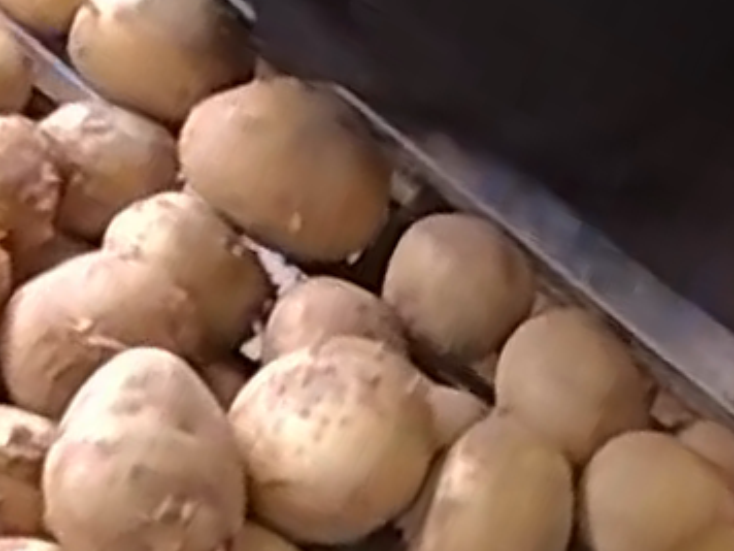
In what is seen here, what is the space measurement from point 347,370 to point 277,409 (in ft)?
0.090

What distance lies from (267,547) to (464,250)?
0.140 m

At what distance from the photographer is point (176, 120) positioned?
0.616 meters

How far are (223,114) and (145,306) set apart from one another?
99 mm

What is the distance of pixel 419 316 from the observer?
0.566m

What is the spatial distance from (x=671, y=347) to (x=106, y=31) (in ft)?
0.873

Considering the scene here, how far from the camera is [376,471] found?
486 mm

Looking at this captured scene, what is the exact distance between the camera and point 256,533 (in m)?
0.492

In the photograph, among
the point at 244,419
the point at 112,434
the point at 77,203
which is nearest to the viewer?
the point at 112,434

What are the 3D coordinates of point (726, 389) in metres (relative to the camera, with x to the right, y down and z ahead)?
(0.142, 0.045, 0.540)

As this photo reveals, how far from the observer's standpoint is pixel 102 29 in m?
0.600

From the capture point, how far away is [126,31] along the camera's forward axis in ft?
1.956

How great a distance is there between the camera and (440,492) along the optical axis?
496 millimetres

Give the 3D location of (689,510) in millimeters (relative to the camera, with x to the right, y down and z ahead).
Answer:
(115, 85, 494)

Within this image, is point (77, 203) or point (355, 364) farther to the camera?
point (77, 203)

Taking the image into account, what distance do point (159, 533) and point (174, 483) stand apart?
1.5cm

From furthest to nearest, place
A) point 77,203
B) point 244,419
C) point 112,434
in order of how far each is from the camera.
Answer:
1. point 77,203
2. point 244,419
3. point 112,434

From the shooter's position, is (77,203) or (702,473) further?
(77,203)

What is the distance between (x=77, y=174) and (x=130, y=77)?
0.048 meters

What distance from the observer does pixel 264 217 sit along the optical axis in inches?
22.61

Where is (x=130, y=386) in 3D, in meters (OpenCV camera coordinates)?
(-0.074, 0.035, 0.476)

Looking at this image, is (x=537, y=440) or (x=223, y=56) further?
(x=223, y=56)

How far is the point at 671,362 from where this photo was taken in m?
0.552
